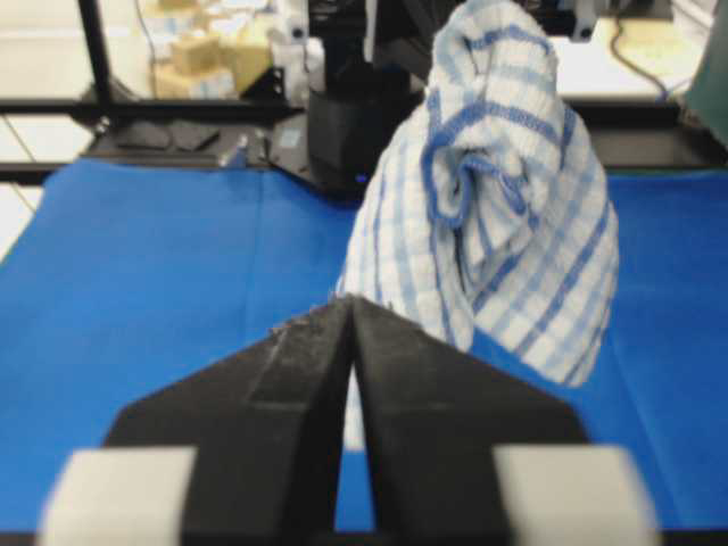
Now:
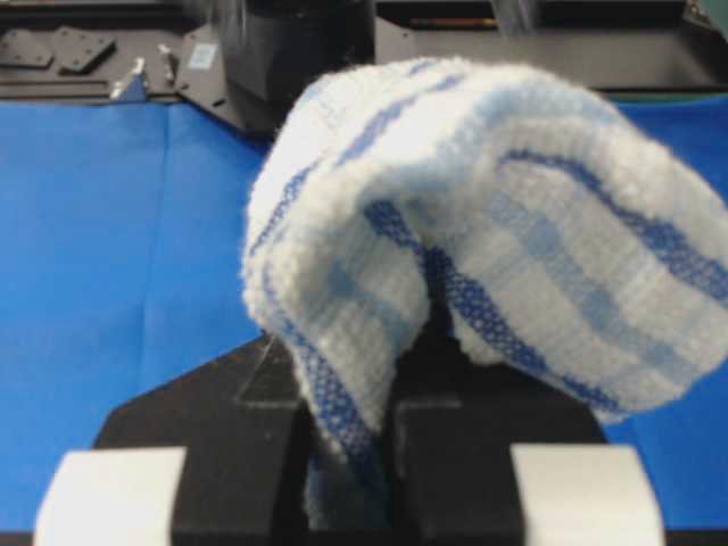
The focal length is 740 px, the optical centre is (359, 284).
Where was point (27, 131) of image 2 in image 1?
[154, 188]
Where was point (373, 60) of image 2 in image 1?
hidden
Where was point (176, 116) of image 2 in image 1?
[268, 180]
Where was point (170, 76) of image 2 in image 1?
[262, 155]
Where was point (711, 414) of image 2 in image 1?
[688, 386]
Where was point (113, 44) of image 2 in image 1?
[218, 133]
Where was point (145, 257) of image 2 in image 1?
[245, 272]
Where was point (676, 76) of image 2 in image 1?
[671, 161]
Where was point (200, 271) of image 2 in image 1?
[288, 282]
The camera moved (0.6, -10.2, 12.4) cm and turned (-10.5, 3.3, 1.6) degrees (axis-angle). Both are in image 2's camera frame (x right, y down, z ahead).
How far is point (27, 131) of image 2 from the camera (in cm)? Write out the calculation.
Match in image 1: (154, 188)
Lens distortion: small
Corrected for the turn = (154, 188) rotated by (10.5, -3.3, -1.6) degrees = (93, 49)
Disparity in y = 49 − 131 = -82 px
Pixels from centre = 49 − 284 = -235 px
Depth = (focal length × move down − pixels from centre × move ahead) ÷ disparity = (740 × (-10.2) − (-235) × 12.4) ÷ (-82) = (-7548 − (-2914)) ÷ (-82) = -4634 ÷ (-82) = 56.5 cm
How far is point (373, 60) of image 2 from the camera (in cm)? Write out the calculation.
Match in image 1: hidden, so can't triangulate
Estimated depth ≈ 60.1 cm
